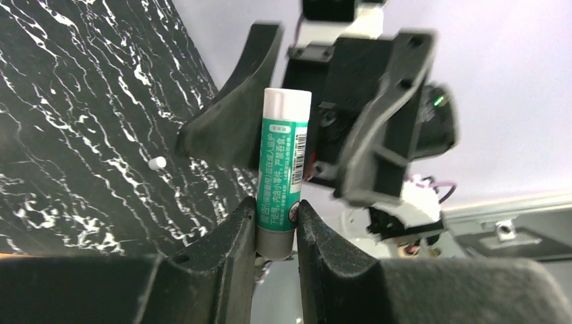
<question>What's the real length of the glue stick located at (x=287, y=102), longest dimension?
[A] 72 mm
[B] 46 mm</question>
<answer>[A]</answer>
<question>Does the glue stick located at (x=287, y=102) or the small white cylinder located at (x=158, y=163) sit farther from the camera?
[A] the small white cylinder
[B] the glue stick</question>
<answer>[A]</answer>
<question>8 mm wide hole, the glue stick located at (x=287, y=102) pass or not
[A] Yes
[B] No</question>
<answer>[B]</answer>
